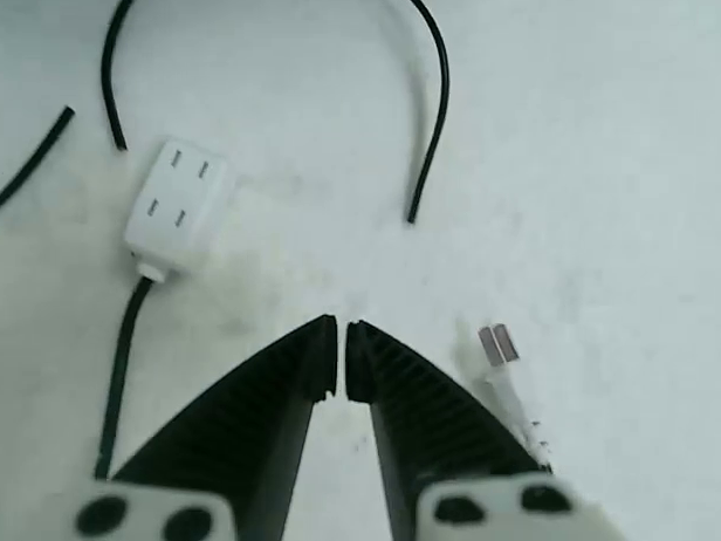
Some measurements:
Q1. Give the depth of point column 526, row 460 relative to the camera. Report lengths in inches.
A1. 3.6 inches

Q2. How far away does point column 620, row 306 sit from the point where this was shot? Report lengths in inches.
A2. 9.0 inches

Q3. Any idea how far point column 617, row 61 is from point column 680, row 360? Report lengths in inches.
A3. 5.5 inches

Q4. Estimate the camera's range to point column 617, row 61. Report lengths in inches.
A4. 10.0 inches

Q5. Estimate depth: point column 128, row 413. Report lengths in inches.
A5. 8.7 inches

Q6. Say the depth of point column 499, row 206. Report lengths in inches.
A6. 9.3 inches

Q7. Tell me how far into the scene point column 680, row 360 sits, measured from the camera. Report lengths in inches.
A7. 8.9 inches

